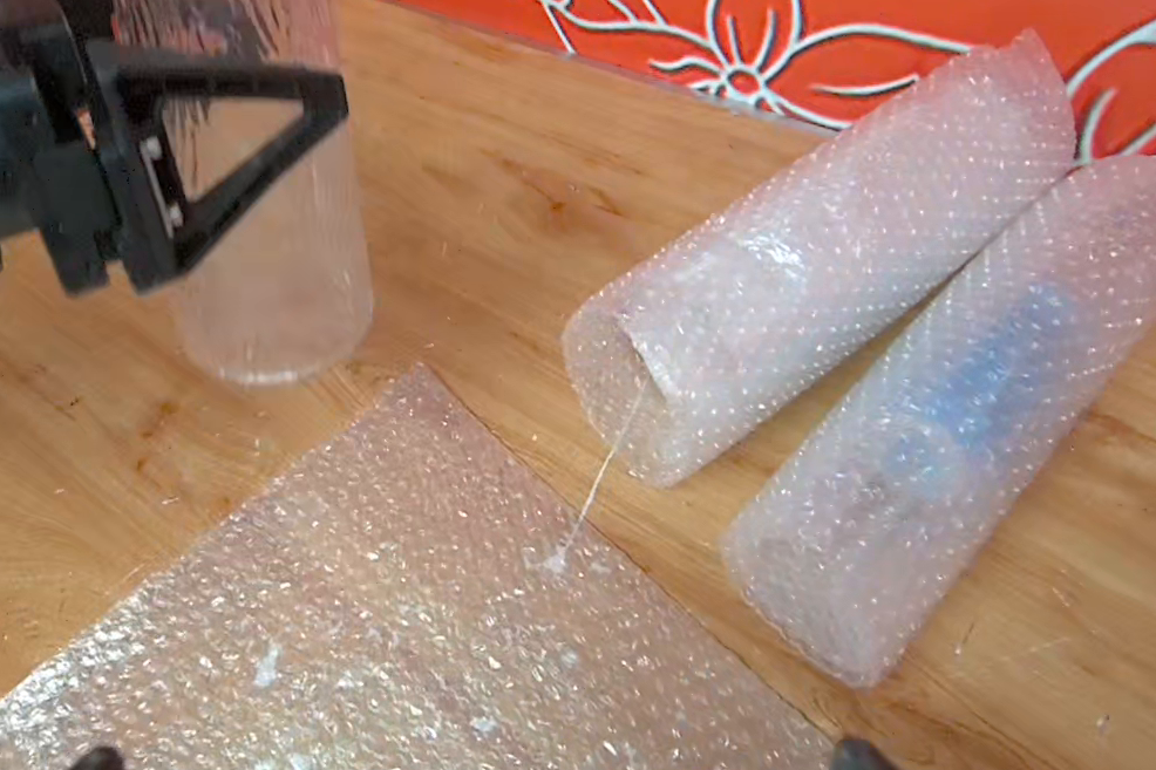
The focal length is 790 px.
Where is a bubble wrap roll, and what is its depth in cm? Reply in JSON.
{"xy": [804, 268], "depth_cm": 38.4}
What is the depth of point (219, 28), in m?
0.256
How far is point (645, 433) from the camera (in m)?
0.382
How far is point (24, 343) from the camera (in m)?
0.506
